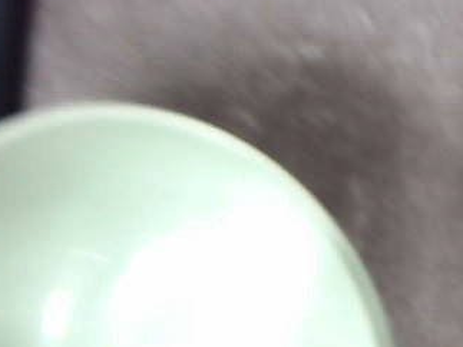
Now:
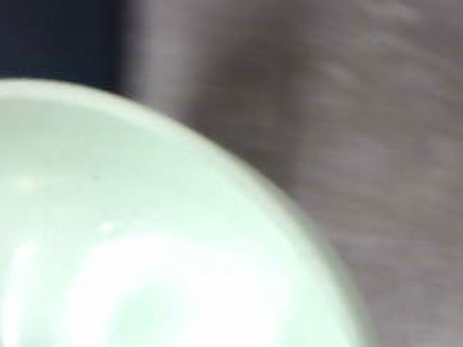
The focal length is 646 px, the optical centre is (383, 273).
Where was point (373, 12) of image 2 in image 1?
[274, 49]
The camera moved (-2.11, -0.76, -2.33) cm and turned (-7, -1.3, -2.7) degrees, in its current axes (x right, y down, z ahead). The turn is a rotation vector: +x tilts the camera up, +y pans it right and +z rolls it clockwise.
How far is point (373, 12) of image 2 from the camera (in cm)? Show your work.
In image 1: (274, 49)
Lens distortion: small
Corrected for the turn = (274, 49) rotated by (7, 1.3, 2.7) degrees = (297, -48)
Shift in x = 297 - 373 = -76 px
Pixels from centre = 297 - 383 = -86 px
Depth = (focal length * move right - pixels from centre * move ahead) / shift = (646 * (-2.11) - (-86) * (-2.33)) / (-76) = (-1363.06 - 200.38) / (-76) = -1563.44 / (-76) = 20.6 cm
